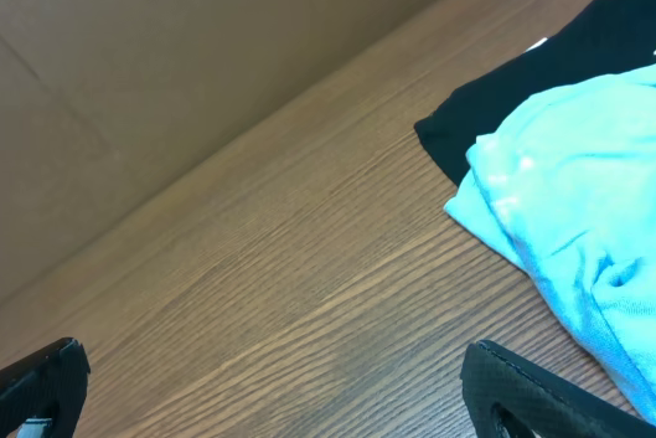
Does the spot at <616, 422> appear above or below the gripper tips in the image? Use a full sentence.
The spot at <616, 422> appears below the gripper tips in the image.
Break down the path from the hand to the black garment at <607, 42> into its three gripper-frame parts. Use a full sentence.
In gripper coordinates, the offset from the fingertips to the black garment at <607, 42> is 0.282 metres to the right, 0.062 metres up and 0.299 metres forward.
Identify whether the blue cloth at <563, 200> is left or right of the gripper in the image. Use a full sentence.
In this image, the blue cloth at <563, 200> sits on the gripper's right.
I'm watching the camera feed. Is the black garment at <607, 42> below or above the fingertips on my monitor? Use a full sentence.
The black garment at <607, 42> appears above the fingertips in the photo.
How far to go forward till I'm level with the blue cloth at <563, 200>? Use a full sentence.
The along-axis distance from the fingertips to the blue cloth at <563, 200> works out to 0.146 metres.
